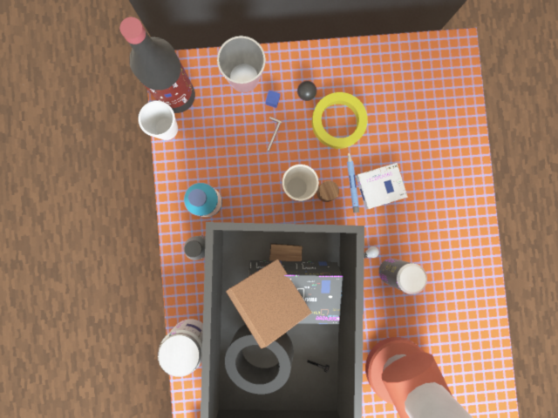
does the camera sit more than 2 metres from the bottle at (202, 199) no
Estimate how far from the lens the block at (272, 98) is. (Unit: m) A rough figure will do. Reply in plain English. Approximately 0.9 metres.
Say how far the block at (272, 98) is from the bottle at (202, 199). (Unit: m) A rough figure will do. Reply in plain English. Best guess: 0.3 metres.
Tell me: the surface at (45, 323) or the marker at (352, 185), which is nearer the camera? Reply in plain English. That's the marker at (352, 185).
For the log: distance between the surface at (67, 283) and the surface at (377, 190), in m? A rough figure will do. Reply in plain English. It comes to 1.2 metres.
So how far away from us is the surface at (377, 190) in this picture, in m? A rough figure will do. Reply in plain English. The camera is 0.9 metres from the surface at (377, 190).
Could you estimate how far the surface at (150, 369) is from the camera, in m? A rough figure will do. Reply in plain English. The surface at (150, 369) sits about 1.5 metres away.
